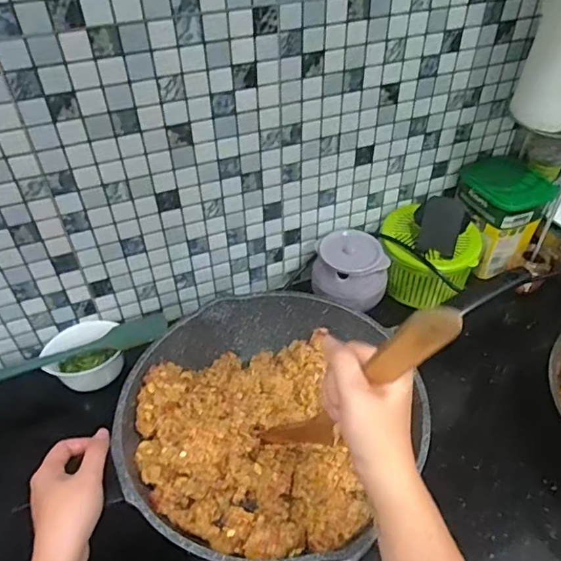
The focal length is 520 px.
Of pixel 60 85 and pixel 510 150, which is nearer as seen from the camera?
pixel 60 85

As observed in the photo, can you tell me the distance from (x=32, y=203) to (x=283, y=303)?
1.079 ft

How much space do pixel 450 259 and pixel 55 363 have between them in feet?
1.965

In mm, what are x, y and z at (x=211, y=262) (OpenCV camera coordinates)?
(-107, -28, 807)

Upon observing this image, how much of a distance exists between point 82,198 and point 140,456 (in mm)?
324

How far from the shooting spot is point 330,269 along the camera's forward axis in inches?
31.39

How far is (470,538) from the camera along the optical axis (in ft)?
1.969

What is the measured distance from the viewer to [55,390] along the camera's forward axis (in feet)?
2.742

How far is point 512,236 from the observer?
860 millimetres

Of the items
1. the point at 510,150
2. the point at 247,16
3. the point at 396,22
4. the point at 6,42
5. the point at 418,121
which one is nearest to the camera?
the point at 6,42

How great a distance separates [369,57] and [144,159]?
12.60 inches

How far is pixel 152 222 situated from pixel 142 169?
0.082 m

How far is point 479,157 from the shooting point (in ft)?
2.880

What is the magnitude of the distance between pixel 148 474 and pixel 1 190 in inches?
14.39

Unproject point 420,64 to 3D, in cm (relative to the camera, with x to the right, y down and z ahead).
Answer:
(19.4, -29.9, 71.5)

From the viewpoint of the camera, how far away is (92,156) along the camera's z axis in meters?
0.633

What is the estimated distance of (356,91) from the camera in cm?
70.7

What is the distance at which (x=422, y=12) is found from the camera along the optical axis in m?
0.666

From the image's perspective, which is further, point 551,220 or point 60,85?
point 551,220

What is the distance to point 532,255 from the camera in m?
0.860

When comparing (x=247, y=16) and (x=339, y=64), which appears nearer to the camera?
(x=247, y=16)

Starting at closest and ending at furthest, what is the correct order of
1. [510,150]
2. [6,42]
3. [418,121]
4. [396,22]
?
[6,42]
[396,22]
[418,121]
[510,150]

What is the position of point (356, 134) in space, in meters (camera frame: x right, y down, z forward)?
(0.111, -0.212, 0.753)
